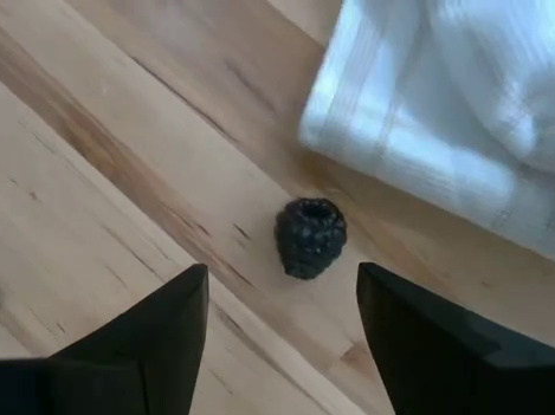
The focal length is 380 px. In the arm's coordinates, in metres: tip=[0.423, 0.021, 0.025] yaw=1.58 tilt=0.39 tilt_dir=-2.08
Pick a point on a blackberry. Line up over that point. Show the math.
Blackberry: at (311, 237)
Spot straight below the gripper: (297, 266)
Gap right in the picture ≈ 0.005 m
Gap up in the picture ≈ 0.011 m
Picture right, in the arm's axes = (cos(yaw), sin(yaw)) = (cos(1.58), sin(1.58)) = (-0.009, 1.000)
Picture up, in the arm's axes = (-sin(yaw), cos(yaw)) = (-1.000, -0.009)
Move = gap right * picture right + gap up * picture up = 0.005 * (-0.009, 1.000) + 0.011 * (-1.000, -0.009) = (-0.011, 0.005) m
Target = tip + move = (0.423, 0.021) + (-0.011, 0.005) = (0.412, 0.026) m
Length of the move = sqrt((-0.011)^2 + 0.005^2) = 0.012 m
Lined up before the move (within 0.02 m)? 0.012 < 0.02, so yes
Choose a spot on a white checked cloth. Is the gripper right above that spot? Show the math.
White checked cloth: at (481, 107)
Spot straight below the gripper: (297, 266)
Gap right in the picture ≈ 0.047 m
Gap up in the picture ≈ 0.048 m
Picture right, in the arm's axes = (cos(yaw), sin(yaw)) = (cos(1.58), sin(1.58)) = (-0.009, 1.000)
Picture up, in the arm's axes = (-sin(yaw), cos(yaw)) = (-1.000, -0.009)
Move = gap right * picture right + gap up * picture up = 0.047 * (-0.009, 1.000) + 0.048 * (-1.000, -0.009) = (-0.048, 0.047) m
Target = tip + move = (0.423, 0.021) + (-0.048, 0.047) = (0.375, 0.068) m
Length of the move = sqrt((-0.048)^2 + 0.047^2) = 0.067 m
Lined up (within 0.02 m)? 0.067 >= 0.02, so no
